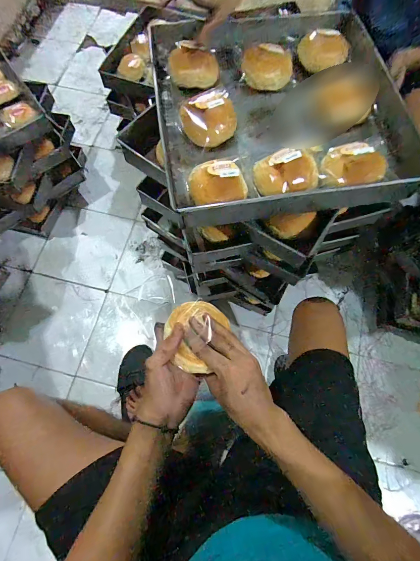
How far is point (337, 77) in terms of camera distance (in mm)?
592

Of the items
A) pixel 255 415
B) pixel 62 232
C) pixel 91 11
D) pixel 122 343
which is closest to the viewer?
pixel 255 415

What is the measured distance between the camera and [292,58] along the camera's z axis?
23.65 inches

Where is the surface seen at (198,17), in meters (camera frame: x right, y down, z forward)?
(-0.021, -0.483, 0.547)

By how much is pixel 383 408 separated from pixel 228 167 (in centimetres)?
99.5

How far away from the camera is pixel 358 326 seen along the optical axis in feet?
3.522

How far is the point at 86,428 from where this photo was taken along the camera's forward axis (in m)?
0.552

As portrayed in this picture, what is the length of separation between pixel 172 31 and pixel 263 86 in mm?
201

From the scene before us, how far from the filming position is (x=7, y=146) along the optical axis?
3.306 feet

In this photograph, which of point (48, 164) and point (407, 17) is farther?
point (48, 164)

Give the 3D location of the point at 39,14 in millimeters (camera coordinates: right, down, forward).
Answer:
(-947, -1473, 1646)

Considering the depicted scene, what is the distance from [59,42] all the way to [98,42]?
21.2 centimetres

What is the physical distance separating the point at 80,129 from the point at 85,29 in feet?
2.546

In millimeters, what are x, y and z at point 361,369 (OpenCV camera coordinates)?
(531, 311, 1044)

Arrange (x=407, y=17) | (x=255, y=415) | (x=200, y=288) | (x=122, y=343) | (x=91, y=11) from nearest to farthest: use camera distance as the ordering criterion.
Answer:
1. (x=255, y=415)
2. (x=407, y=17)
3. (x=200, y=288)
4. (x=122, y=343)
5. (x=91, y=11)

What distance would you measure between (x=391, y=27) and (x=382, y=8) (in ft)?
0.129

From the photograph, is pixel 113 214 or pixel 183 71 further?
pixel 113 214

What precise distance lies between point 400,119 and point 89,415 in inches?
31.09

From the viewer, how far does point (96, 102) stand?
1517 mm

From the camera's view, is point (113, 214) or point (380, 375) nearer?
point (380, 375)

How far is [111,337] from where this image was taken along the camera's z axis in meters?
1.089

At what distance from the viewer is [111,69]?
1140mm

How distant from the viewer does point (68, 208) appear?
1.246m
